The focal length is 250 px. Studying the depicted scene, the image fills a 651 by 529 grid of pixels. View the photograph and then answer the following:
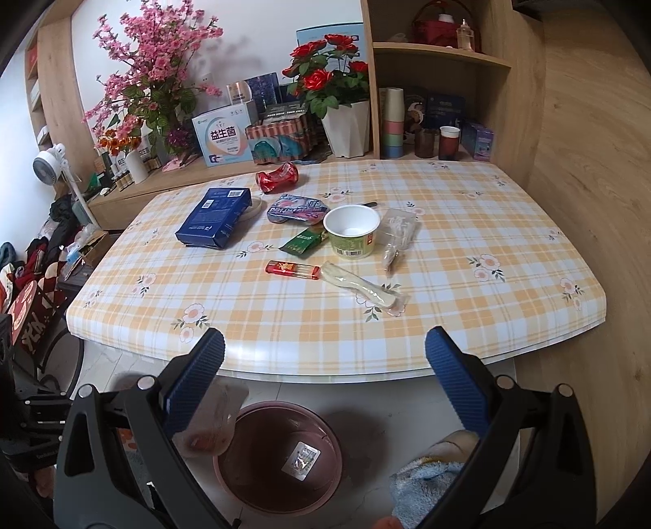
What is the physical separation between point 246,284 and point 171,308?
0.14 m

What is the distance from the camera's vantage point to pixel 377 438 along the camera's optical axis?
572mm

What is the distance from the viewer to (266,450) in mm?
514

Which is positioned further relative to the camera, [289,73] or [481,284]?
[289,73]

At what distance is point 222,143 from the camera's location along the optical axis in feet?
2.85

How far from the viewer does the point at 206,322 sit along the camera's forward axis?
1.093ft

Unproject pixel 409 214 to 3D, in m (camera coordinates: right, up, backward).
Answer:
(0.158, 0.088, -0.453)

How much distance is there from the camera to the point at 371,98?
593mm

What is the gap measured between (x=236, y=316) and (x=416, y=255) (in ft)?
0.95

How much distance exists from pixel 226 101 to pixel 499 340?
136.8cm

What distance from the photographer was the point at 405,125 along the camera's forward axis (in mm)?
796

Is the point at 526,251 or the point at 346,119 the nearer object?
the point at 526,251

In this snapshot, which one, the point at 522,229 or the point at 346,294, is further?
the point at 522,229

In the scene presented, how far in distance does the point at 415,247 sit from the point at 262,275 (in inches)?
9.98

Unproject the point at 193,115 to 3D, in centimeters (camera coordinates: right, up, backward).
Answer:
(-71.9, 78.4, -105.0)

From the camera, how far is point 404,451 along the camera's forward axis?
528 mm

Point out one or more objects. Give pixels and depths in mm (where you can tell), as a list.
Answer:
- brown bin (281,460): 502 mm
- crushed can (276,178): 584 mm
- table (467,337): 270 mm
- wall (589,162)
- paper cup (351,229)
- crumpled wrapper (212,423)

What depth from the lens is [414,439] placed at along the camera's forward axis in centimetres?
54.9
